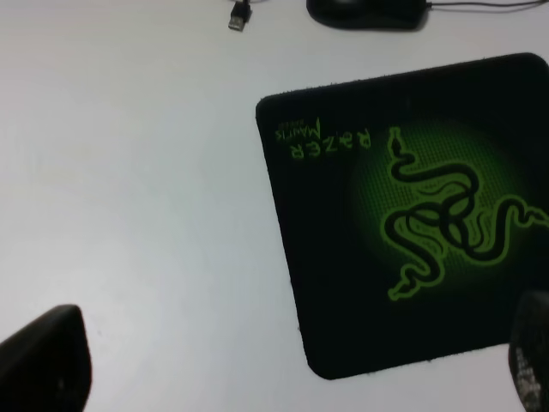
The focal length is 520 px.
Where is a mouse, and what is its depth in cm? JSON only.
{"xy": [397, 15], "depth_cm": 48.5}
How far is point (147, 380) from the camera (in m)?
0.378
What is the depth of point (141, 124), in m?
0.460
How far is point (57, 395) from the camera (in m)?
0.107
